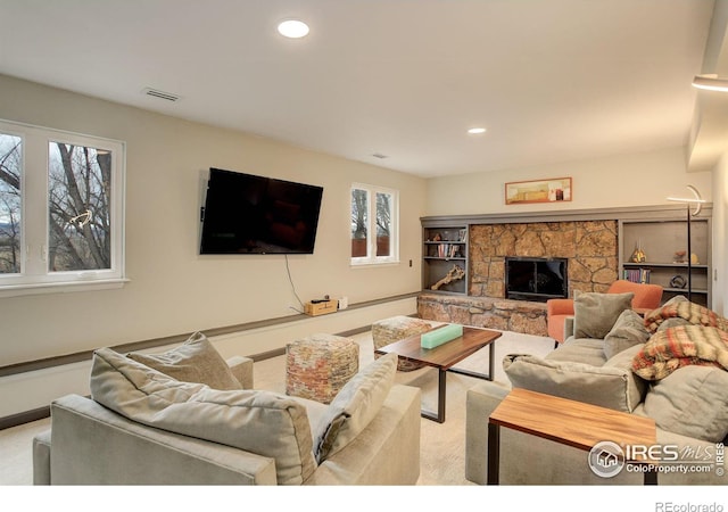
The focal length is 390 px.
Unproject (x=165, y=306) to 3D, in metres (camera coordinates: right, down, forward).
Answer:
(-1.81, 0.46, 3.52)

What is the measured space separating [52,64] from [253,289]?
249 cm

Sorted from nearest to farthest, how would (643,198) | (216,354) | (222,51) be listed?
(216,354) → (222,51) → (643,198)

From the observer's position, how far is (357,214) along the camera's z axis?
559 cm

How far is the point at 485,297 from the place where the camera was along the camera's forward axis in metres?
6.00

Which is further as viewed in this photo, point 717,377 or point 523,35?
point 523,35

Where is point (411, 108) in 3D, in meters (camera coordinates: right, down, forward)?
(0.40, -1.26, 3.30)

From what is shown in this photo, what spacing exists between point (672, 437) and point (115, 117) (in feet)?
13.3

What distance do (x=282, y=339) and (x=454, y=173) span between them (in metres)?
3.82

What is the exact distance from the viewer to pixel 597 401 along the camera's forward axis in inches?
61.1

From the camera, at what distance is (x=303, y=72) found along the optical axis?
261 centimetres

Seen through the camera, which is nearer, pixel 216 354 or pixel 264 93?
pixel 216 354

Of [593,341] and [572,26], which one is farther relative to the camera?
[593,341]

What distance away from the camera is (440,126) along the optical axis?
12.5 ft

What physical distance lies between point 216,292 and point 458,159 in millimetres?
3535

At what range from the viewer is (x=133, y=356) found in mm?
1674

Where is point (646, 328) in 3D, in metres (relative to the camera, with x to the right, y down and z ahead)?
(2.05, 0.52, 2.79)

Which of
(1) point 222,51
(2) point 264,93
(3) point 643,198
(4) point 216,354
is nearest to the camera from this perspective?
(4) point 216,354

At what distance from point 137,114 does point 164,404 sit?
2926 mm

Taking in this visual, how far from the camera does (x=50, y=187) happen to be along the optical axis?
9.59 ft

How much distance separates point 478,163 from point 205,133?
3608 mm

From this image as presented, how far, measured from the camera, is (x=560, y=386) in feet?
5.24

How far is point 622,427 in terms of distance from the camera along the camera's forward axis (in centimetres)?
132
